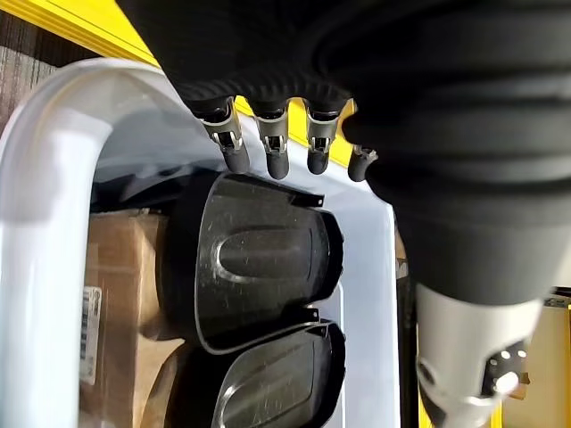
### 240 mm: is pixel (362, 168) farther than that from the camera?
No.

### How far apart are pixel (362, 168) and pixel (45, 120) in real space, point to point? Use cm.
15 cm.

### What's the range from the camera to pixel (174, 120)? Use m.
0.16 m.

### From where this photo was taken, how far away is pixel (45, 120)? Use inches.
4 in.

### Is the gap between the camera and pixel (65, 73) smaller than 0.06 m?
No.

